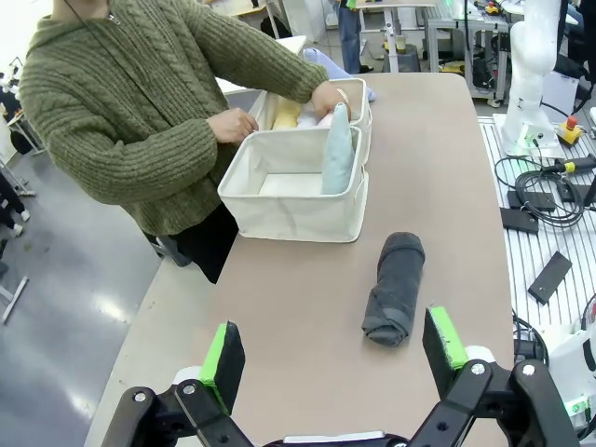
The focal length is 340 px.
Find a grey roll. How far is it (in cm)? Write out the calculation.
Pixel: (394, 287)
Opposite edges: (375, 284), (418, 294)
Span in pixels = sqrt((418 - 375)^2 + (294 - 284)^2) = 44 px
Actual span: about 7.5 cm
Depth = focal length * actual span / span in pixels = 340 * 7.5 / 44 = 58.0 cm
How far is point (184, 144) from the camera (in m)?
0.60
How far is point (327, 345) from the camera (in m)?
0.57
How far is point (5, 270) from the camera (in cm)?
243.4
